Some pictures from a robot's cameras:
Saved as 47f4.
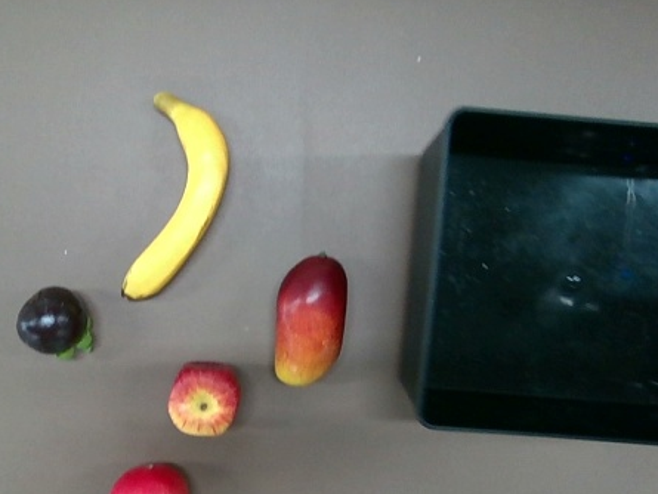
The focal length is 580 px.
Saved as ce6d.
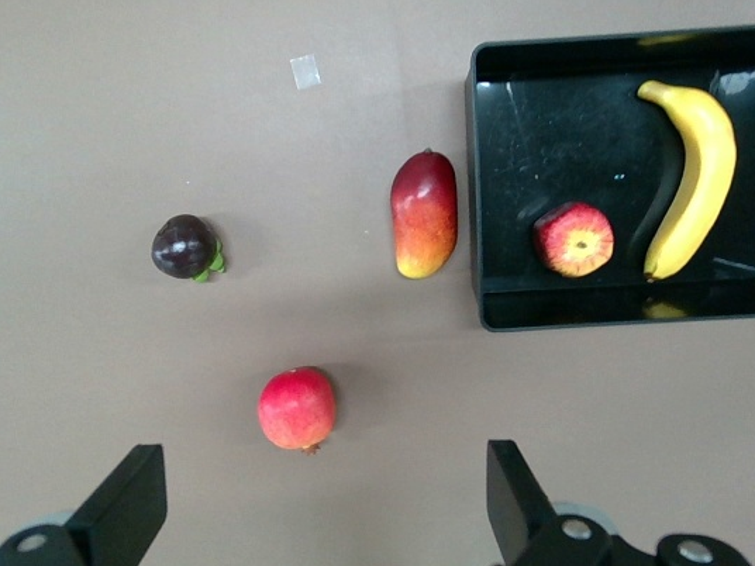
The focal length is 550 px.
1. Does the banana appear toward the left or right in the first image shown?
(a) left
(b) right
(a) left
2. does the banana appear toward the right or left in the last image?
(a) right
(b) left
(a) right
